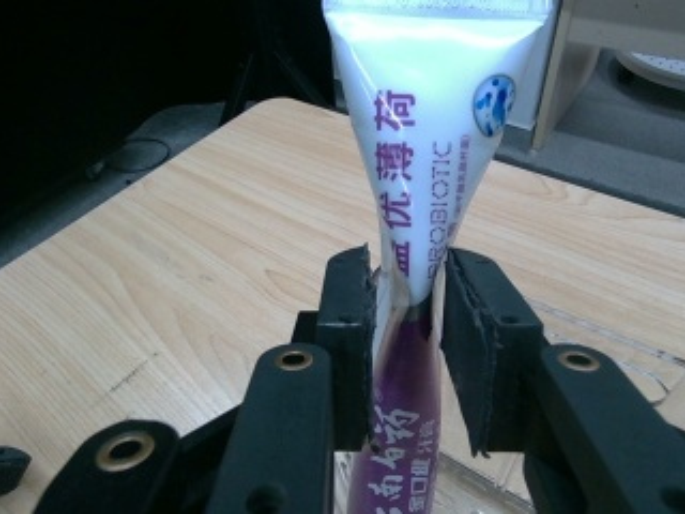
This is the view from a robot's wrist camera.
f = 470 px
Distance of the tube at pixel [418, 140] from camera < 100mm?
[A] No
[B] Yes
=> B
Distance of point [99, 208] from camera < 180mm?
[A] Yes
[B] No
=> B
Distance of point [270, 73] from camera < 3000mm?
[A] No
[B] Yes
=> B
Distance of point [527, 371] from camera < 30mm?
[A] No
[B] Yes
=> A
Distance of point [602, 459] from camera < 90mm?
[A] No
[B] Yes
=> B
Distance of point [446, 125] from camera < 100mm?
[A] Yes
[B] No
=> A
